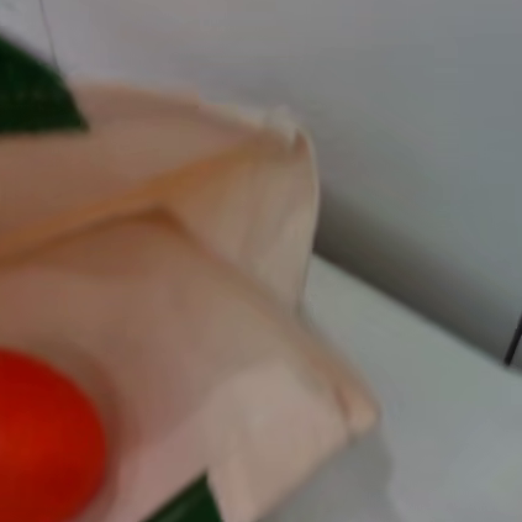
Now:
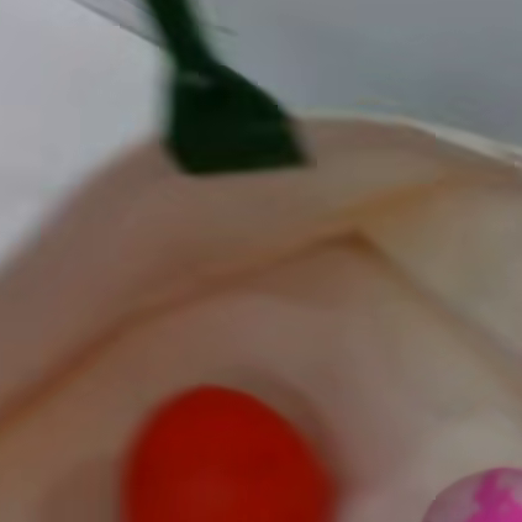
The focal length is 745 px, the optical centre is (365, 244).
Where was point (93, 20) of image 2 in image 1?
out of view
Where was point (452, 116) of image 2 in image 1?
[271, 103]
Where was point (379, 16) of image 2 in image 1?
[199, 1]
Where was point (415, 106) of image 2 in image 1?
[236, 92]
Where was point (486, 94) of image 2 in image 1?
[301, 82]
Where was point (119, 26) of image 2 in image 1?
out of view
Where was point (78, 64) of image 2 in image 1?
out of view
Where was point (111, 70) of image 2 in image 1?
out of view
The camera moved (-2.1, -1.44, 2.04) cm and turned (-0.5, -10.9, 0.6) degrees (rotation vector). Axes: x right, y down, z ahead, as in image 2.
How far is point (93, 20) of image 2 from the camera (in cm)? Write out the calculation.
Same point in image 1: out of view, so can't triangulate
Estimated depth ~ 63.0 cm
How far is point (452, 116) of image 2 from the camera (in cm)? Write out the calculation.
Same point in image 1: (271, 103)
Lens distortion: small
Corrected for the turn = (271, 103) rotated by (0.5, 10.9, -0.6) degrees = (412, 97)
Shift in x = 412 - 452 = -40 px
Pixels from centre = 412 - 365 = 47 px
Depth = (focal length * move right - pixels from centre * move ahead) / shift = (745 * (-2.1) - 47 * 2.04) / (-40) = (-1564.5 - 95.88) / (-40) = -1660.38 / (-40) = 41.5 cm
